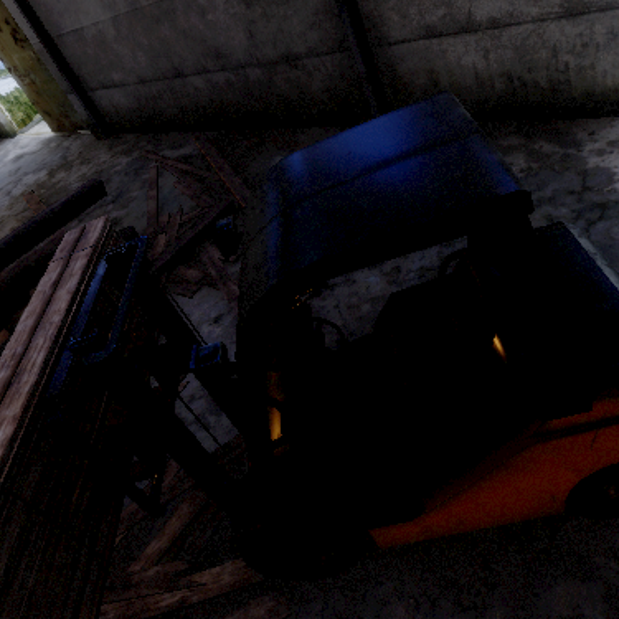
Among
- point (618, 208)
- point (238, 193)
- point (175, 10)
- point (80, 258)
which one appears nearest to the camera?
point (80, 258)

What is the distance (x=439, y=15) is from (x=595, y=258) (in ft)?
14.1

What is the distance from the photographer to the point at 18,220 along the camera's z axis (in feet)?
35.1

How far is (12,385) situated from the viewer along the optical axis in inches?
109

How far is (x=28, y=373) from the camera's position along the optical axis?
2.79m

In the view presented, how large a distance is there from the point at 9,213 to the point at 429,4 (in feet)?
32.3

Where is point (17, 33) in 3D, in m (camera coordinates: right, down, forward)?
(-7.26, -6.86, 11.98)

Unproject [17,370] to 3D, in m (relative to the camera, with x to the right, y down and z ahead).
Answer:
(-1.63, 0.33, 2.85)

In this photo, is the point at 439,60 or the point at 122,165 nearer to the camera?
the point at 439,60

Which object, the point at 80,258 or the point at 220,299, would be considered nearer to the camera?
the point at 80,258

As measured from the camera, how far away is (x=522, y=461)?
9.30 ft

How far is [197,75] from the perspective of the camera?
913 centimetres

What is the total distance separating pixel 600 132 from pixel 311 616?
5.44 m

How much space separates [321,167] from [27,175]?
1295 cm

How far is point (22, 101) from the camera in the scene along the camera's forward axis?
64.8 ft

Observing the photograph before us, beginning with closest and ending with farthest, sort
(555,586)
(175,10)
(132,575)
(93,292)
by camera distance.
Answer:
(93,292) < (555,586) < (132,575) < (175,10)

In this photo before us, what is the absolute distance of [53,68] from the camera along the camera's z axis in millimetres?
11796

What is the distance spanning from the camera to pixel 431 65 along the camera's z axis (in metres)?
6.56

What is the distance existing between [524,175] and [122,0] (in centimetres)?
754

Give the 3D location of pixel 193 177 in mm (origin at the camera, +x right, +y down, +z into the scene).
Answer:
(-2012, -2300, 8747)

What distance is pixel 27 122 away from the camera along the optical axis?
1731cm

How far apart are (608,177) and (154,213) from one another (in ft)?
20.5

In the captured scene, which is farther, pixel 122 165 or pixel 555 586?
pixel 122 165
